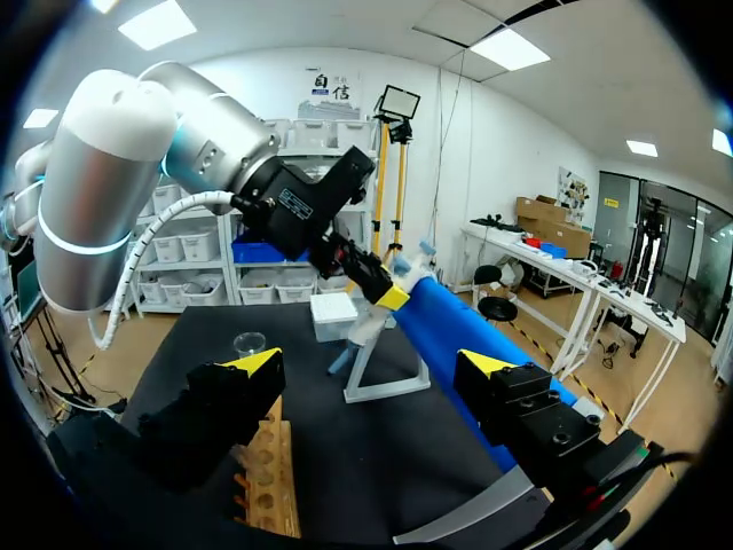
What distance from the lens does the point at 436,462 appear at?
0.266 metres

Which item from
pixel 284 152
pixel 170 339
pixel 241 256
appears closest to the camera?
pixel 170 339

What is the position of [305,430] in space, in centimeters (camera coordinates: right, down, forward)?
(-10.8, 26.5, 31.8)

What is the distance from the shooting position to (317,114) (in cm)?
191.1

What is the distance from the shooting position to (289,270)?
2111 mm

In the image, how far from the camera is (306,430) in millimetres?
318

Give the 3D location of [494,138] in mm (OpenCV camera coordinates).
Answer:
(1543, -1633, 2445)

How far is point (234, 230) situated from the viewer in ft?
5.666

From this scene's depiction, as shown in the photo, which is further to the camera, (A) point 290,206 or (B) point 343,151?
(B) point 343,151

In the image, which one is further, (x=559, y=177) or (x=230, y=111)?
(x=559, y=177)

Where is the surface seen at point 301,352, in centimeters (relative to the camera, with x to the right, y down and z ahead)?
(-15.9, 19.2, 51.1)

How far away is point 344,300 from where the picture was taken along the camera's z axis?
622 millimetres

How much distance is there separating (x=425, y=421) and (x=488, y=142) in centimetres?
307.9

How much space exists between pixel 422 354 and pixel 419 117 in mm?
2591

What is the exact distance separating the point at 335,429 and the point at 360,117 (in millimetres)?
2417

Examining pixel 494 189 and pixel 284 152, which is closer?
pixel 284 152

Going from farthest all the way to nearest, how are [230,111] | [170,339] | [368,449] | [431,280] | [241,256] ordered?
[241,256] > [170,339] > [368,449] > [431,280] > [230,111]

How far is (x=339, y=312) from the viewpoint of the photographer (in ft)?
1.876

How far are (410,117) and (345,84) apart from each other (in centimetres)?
95.2

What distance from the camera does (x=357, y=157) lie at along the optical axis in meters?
0.188

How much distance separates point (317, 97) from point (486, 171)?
2.089m

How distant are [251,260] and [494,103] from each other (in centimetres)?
328.1

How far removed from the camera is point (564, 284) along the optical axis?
8.277 ft
